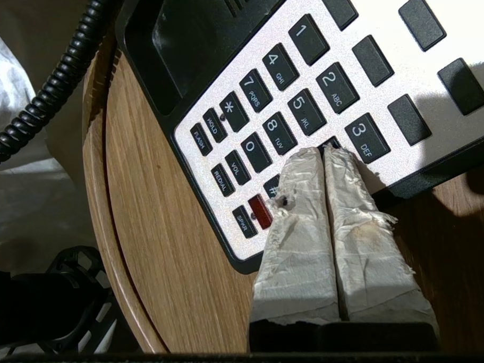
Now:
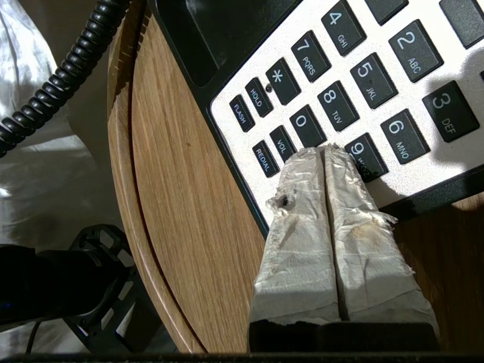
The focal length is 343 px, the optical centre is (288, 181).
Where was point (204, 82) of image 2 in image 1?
[167, 112]
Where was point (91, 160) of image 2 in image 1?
[69, 182]
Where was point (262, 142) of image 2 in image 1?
[219, 165]
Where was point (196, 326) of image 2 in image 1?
[168, 341]
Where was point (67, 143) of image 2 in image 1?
[45, 166]
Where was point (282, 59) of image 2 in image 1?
[232, 92]
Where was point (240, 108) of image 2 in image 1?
[199, 135]
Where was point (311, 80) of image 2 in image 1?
[256, 111]
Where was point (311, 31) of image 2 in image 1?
[255, 69]
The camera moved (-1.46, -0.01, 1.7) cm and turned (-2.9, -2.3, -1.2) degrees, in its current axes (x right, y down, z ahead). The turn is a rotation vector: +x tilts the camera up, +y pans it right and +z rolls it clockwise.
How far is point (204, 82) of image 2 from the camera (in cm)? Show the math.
Match in image 1: (167, 112)
Lens distortion: small
Corrected for the turn = (167, 112) rotated by (2.9, 2.3, 1.2) degrees = (183, 92)
Disparity in x = 183 - 204 = -21 px
Pixels from centre = 183 - 288 = -105 px
Depth = (focal length * move right - pixels from centre * move ahead) / disparity = (343 * (-1.46) - (-105) * 1.7) / (-21) = (-500.78 - (-178.5)) / (-21) = -322.28 / (-21) = 15.3 cm
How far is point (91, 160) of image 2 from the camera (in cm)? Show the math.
Match in image 1: (69, 182)
Lens distortion: small
Corrected for the turn = (69, 182) rotated by (2.9, 2.3, 1.2) degrees = (88, 160)
Disparity in x = 88 - 91 = -3 px, too small to triangulate
Depth ~ 47.3 cm
